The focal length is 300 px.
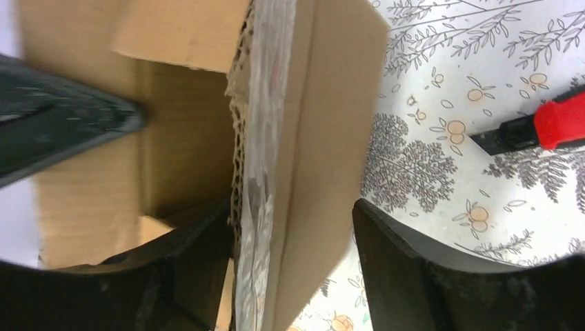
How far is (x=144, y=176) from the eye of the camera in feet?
0.534

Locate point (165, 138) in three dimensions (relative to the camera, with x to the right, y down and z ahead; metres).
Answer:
(-0.072, -0.017, 0.165)

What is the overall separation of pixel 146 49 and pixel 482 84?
20.1 cm

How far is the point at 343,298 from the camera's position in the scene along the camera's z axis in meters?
0.243

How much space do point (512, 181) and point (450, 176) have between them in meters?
0.035

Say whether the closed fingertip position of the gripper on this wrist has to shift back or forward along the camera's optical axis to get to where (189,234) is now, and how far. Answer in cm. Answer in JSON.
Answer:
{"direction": "back", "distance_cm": 5.0}

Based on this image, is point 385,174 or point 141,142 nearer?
point 141,142

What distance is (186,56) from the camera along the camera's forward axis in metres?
0.117

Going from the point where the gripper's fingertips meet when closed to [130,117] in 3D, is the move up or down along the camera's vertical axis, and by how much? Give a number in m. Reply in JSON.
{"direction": "up", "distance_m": 0.044}

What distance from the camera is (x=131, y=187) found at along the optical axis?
0.161 meters

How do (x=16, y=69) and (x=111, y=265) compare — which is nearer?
(x=111, y=265)

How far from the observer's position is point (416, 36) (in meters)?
0.221

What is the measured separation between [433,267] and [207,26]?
0.360 feet

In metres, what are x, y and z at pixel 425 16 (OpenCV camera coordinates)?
(0.096, -0.112, 0.218)

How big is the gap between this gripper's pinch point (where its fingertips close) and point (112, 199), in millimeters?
98

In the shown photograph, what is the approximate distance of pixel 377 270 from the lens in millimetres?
109

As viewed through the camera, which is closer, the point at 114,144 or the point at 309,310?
the point at 114,144

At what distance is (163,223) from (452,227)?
0.608 ft

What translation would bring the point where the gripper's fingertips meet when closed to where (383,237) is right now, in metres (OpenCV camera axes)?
(0.031, 0.005, -0.049)

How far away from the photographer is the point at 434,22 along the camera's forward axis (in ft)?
0.704

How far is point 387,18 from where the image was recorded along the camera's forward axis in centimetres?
23.3

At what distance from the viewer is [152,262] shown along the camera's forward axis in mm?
74

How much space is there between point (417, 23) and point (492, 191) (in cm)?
13.1

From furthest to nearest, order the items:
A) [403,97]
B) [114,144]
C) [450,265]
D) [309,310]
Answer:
[309,310], [403,97], [114,144], [450,265]

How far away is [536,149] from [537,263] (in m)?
0.069

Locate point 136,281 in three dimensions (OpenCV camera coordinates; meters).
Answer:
(-0.033, 0.023, 0.061)

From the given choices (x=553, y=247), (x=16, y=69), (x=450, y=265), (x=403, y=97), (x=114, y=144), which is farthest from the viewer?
(x=403, y=97)
